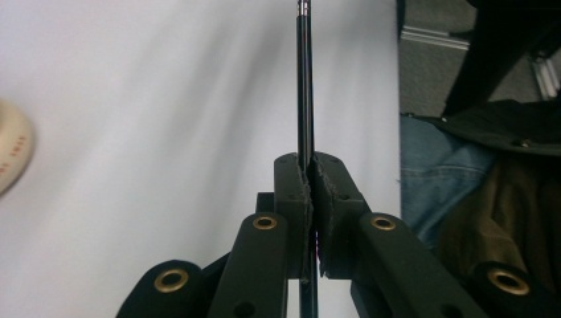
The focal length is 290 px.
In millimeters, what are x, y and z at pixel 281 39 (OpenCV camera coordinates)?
(1, -125, 299)

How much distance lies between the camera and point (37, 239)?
0.197 meters

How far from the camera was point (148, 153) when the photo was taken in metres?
0.231

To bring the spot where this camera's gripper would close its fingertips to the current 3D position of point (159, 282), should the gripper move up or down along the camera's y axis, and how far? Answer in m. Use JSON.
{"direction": "down", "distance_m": 0.017}

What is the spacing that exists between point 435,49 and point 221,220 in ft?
5.197

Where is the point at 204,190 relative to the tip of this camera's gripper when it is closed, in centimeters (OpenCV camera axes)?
(-6.7, 1.6, 10.5)

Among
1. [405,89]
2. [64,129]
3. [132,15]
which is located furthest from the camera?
[405,89]

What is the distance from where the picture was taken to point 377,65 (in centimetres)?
28.8

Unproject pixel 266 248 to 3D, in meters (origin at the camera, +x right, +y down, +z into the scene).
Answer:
(-0.003, 0.020, 0.065)

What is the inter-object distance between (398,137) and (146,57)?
0.250 meters

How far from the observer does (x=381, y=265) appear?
6.1 centimetres

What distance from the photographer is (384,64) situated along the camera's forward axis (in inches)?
11.36

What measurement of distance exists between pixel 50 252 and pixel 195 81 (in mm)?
173

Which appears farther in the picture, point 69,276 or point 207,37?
point 207,37

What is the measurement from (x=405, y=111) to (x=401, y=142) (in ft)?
3.175

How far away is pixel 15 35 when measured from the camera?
28.9 cm

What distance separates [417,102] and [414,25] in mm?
528

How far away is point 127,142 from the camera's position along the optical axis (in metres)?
0.235

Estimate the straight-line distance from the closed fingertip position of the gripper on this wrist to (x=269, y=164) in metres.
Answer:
0.119

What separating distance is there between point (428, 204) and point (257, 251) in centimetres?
32.0

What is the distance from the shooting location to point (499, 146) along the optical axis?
12.98 inches

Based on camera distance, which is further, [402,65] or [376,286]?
[402,65]

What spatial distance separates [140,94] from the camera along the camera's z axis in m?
0.259

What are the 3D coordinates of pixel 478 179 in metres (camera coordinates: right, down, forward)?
(0.229, 0.023, 0.330)

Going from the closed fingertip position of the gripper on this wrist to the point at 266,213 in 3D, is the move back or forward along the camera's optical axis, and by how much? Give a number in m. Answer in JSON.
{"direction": "back", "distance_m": 0.035}

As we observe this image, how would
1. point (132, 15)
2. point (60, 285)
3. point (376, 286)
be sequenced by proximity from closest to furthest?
point (376, 286) < point (60, 285) < point (132, 15)
